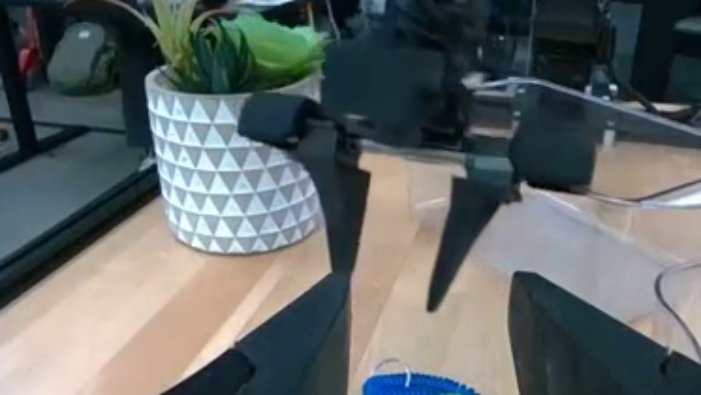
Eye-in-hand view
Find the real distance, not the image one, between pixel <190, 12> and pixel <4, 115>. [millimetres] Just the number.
3522
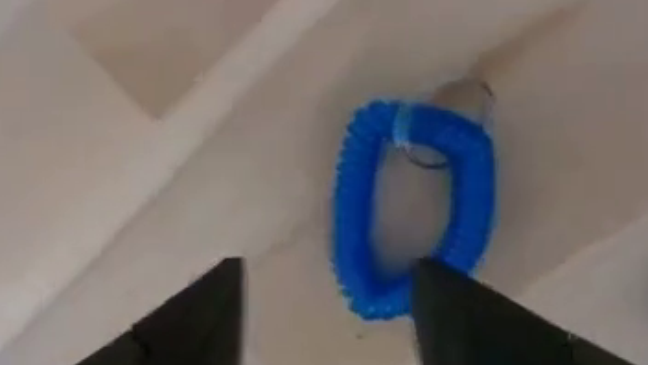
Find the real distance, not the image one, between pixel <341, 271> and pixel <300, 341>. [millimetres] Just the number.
28
